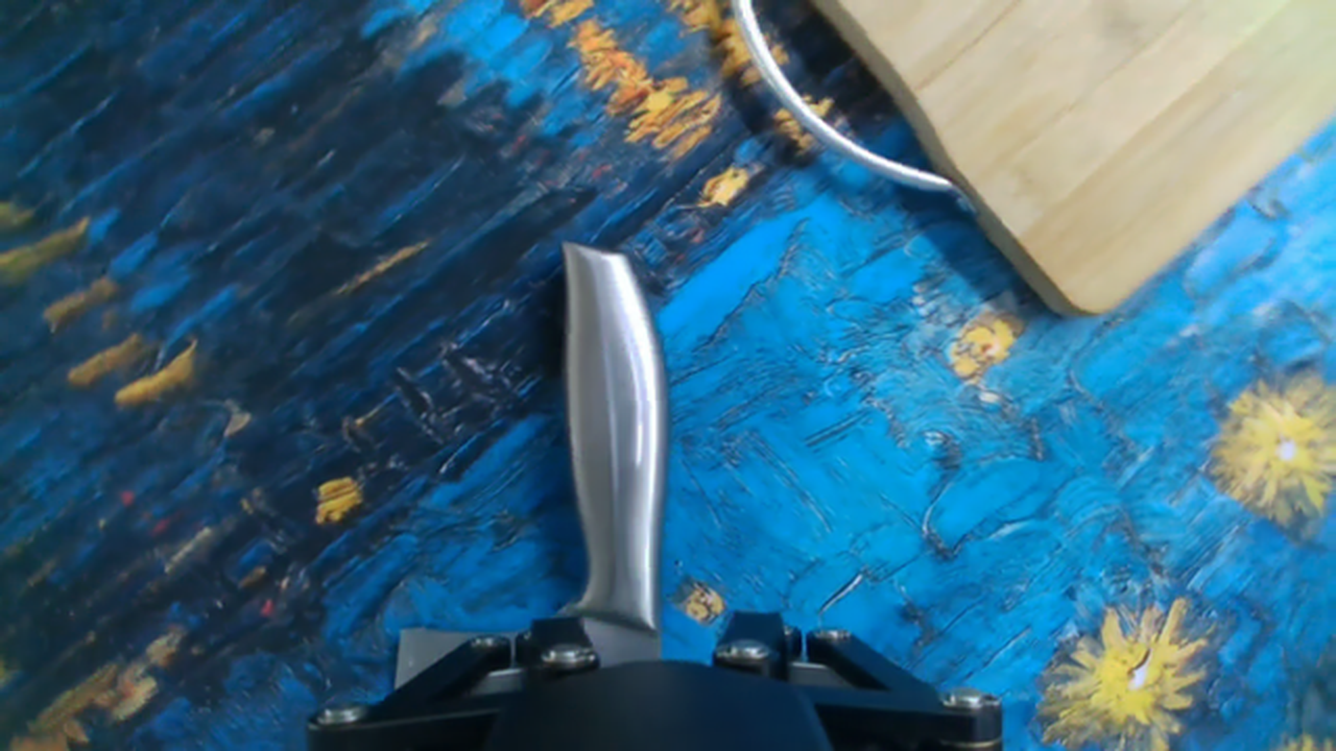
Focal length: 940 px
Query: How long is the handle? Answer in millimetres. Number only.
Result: 111
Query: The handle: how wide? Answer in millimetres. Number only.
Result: 30
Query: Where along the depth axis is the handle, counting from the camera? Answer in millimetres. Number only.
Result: 284
